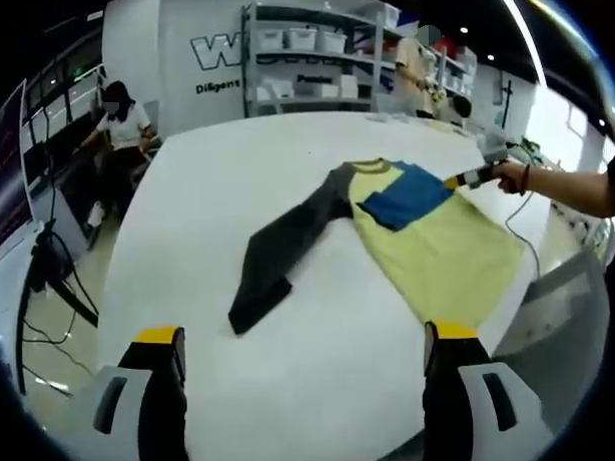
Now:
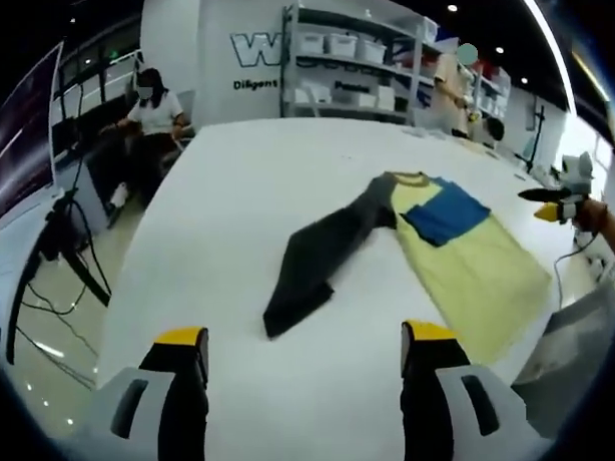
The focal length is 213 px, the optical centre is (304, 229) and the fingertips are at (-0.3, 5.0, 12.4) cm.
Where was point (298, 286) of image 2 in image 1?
[258, 284]
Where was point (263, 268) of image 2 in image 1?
[228, 270]
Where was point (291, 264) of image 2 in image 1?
[252, 263]
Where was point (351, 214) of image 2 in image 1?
[306, 210]
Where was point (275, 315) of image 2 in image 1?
[239, 313]
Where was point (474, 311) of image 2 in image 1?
[438, 290]
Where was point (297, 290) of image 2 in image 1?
[257, 288]
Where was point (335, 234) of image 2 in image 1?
[291, 231]
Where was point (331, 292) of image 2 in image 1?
[289, 286]
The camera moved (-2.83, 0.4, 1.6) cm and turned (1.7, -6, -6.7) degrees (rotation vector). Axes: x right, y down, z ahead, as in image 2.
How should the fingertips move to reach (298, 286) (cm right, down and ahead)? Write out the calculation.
In image 1: (258, 284)
Lens distortion: too large to triangulate
Estimated depth ~ 21.1 cm
Right of the camera ~ -0.5 cm
Down from the camera ~ 5.8 cm
Offset = (right, down, depth) - fingertips = (-0.5, 5.8, 21.1) - (-0.3, 5.0, 12.4) = (-0.2, 0.8, 8.7) cm
Is that point where the fingertips would close? no
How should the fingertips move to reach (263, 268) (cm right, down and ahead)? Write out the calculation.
In image 1: (228, 270)
Lens distortion: too large to triangulate
Estimated depth ~ 25.0 cm
Right of the camera = (x - centre x) * depth / focal length = (263 - 304) * 25.0 / 213 = -4.8 cm
Down from the camera = (y - centre y) * depth / focal length = (268 - 229) * 25.0 / 213 = 4.6 cm
Offset = (right, down, depth) - fingertips = (-4.8, 4.6, 25.0) - (-0.3, 5.0, 12.4) = (-4.5, -0.4, 12.6) cm
Is that point where the fingertips would close? no
